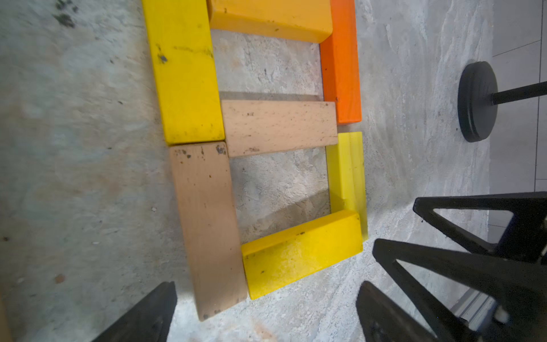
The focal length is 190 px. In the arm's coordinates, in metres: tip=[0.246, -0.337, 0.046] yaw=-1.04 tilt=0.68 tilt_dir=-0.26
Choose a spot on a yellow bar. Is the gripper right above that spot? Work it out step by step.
Yellow bar: pixel (283, 257)
Going straight down, the gripper lands at: (249, 271)
Error right in the image: about 0.024 m
Error up in the image: about 0.003 m
Image right, in the arm's axes = (cos(yaw), sin(yaw)) = (cos(-1.04), sin(-1.04)) = (0.506, -0.862)
Image up, in the arm's axes = (-sin(yaw), cos(yaw)) = (0.862, 0.506)
Move = error right * image right + error up * image up = 0.024 * (0.506, -0.862) + 0.003 * (0.862, 0.506) = (0.015, -0.019) m
New position = tip + move = (0.246, -0.337) + (0.015, -0.019) = (0.261, -0.356) m
Distance to move = sqrt(0.015^2 + (-0.019)^2) = 0.024 m
Lined up (within 0.02 m)? 0.024 >= 0.02, so no
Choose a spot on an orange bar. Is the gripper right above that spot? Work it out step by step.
Orange bar: pixel (339, 48)
Going straight down, the gripper lands at: (249, 271)
Error right in the image: about 0.074 m
Error up in the image: about 0.142 m
Image right, in the arm's axes = (cos(yaw), sin(yaw)) = (cos(-1.04), sin(-1.04)) = (0.506, -0.862)
Image up, in the arm's axes = (-sin(yaw), cos(yaw)) = (0.862, 0.506)
Move = error right * image right + error up * image up = 0.074 * (0.506, -0.862) + 0.142 * (0.862, 0.506) = (0.160, 0.008) m
New position = tip + move = (0.246, -0.337) + (0.160, 0.008) = (0.406, -0.329) m
Distance to move = sqrt(0.160^2 + 0.008^2) = 0.160 m
Lined up (within 0.02 m)? 0.160 >= 0.02, so no
